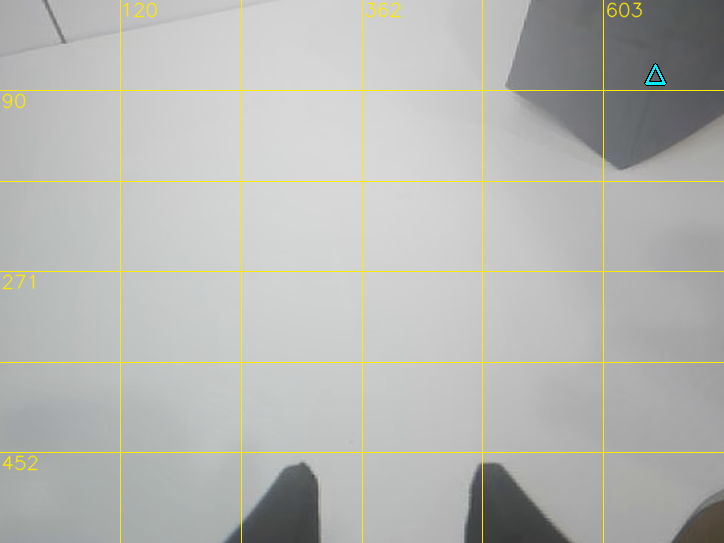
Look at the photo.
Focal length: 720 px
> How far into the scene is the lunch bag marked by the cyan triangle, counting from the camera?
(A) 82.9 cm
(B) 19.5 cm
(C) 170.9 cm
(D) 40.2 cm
D
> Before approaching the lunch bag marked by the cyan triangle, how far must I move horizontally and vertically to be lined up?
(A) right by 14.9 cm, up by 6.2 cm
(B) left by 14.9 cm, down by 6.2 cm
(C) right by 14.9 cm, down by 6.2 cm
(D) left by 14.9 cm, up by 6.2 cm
A
